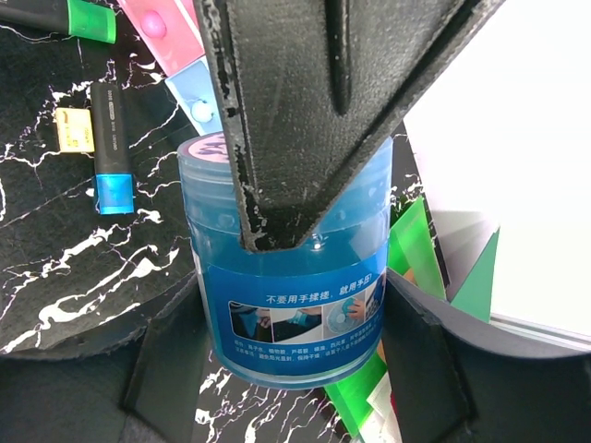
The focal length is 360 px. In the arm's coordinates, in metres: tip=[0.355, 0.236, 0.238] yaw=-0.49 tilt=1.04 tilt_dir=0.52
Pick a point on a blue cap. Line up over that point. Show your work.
Blue cap: at (115, 195)
Where the gripper would land: (127, 239)
Gap right in the image ~ -0.012 m
Gap up in the image ~ 0.038 m
Image right, in the arm's axes = (cos(yaw), sin(yaw)) = (cos(-0.49), sin(-0.49)) = (0.882, -0.471)
Image up, in the arm's axes = (-sin(yaw), cos(yaw)) = (0.471, 0.882)
Move = gap right * image right + gap up * image up = -0.012 * (0.882, -0.471) + 0.038 * (0.471, 0.882) = (0.007, 0.039) m
Target = tip + move = (0.355, 0.236) + (0.007, 0.039) = (0.362, 0.275) m
Length of the move = sqrt(0.007**2 + 0.039**2) = 0.040 m
Lined up already (within 0.02 m)? 0.040 >= 0.02, so no
